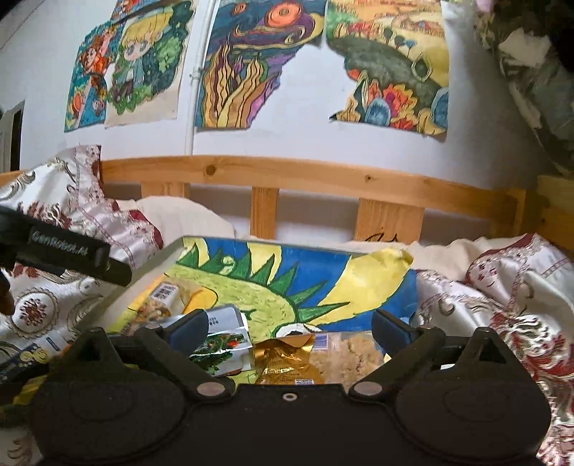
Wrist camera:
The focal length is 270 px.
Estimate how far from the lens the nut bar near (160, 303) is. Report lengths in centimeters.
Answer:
27.3
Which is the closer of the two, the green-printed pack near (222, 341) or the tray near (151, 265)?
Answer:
green-printed pack
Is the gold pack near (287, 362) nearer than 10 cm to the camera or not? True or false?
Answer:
false
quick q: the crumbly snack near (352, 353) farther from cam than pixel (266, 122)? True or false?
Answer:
false
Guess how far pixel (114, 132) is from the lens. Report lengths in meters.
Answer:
0.556
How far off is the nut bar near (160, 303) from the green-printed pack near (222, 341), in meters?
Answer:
0.107
